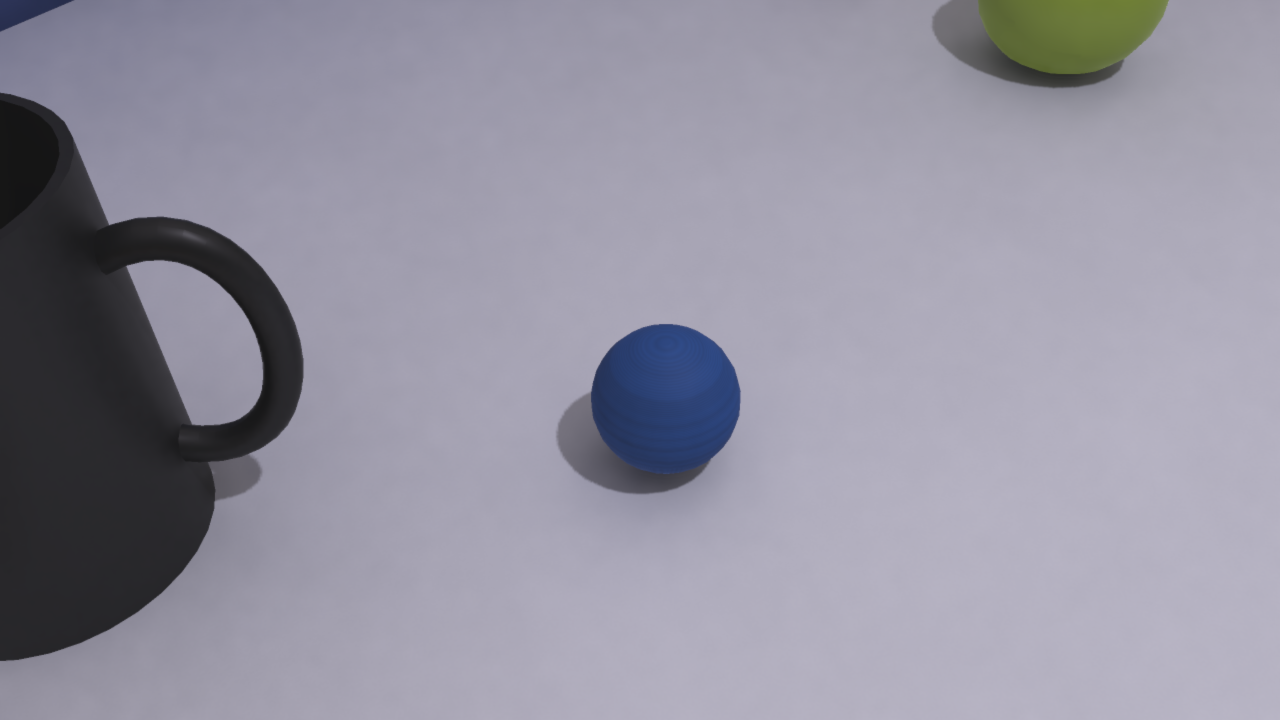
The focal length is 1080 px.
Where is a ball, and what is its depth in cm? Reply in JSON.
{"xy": [665, 398], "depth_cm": 28.9}
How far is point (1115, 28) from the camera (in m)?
0.45
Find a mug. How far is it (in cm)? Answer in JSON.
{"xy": [104, 396], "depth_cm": 25.1}
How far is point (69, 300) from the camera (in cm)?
23.4
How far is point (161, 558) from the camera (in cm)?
28.4
